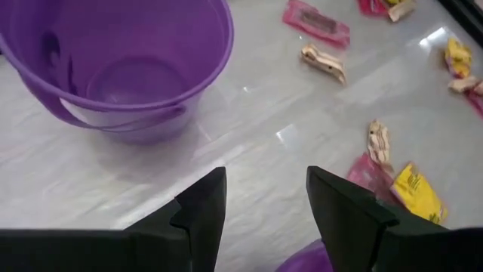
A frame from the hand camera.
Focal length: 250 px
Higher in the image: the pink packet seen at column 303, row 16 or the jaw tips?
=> The pink packet seen at column 303, row 16.
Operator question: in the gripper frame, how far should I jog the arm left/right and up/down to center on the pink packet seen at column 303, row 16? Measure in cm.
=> Right 8.1 cm / up 10.5 cm.
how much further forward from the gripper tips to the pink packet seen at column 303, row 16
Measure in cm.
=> 32.1 cm.
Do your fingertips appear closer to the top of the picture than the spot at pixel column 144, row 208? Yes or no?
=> Yes.
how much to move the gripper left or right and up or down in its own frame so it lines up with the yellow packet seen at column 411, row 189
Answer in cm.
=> Right 20.3 cm / down 11.0 cm.
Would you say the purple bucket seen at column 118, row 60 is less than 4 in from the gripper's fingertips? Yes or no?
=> No.
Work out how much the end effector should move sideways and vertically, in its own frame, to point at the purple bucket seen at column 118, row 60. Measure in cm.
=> Left 14.6 cm / up 4.5 cm.
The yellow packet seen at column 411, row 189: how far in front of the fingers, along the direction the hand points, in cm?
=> 17.1 cm.
